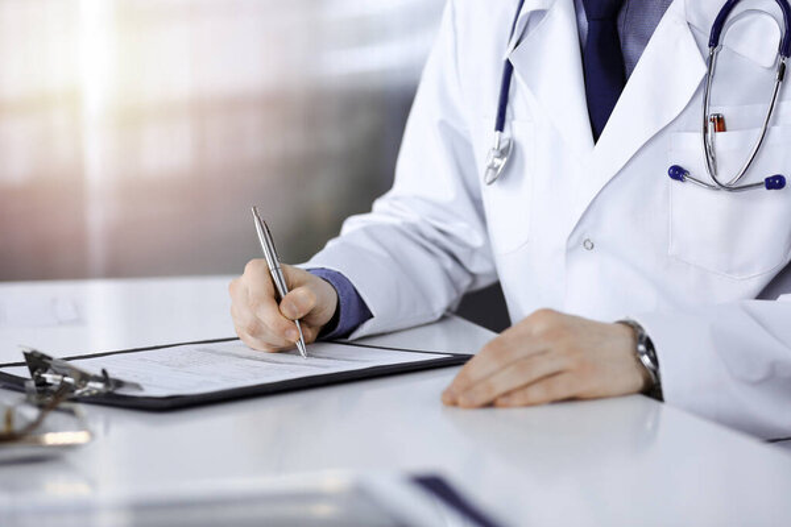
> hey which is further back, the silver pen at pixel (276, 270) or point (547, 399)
silver pen at pixel (276, 270)
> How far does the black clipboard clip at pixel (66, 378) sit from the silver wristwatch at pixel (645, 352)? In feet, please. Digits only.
1.4
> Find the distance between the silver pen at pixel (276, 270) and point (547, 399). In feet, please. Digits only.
1.1
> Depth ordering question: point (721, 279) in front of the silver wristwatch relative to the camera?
no
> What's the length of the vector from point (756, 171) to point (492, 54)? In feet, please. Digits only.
1.2
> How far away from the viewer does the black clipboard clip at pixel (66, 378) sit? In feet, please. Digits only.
3.3
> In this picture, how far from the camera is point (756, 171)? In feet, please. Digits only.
4.1
